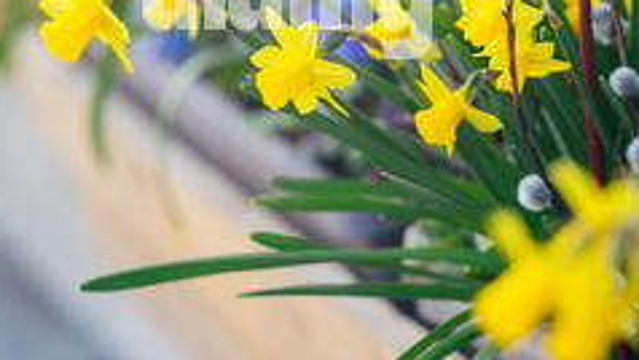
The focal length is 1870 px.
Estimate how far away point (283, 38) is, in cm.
72.0
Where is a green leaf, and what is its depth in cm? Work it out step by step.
Pixel: (280, 264)
Endpoints: (81, 286), (495, 259)
Apparent size = √((495 - 81)² + (286 - 259)²) = 415 px
Actual size ≈ 17.0 cm
Depth = focal length · actual size / apparent size = 1870 · 17.0 / 415 = 76.6 cm
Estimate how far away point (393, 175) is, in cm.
83.6
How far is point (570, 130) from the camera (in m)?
0.837
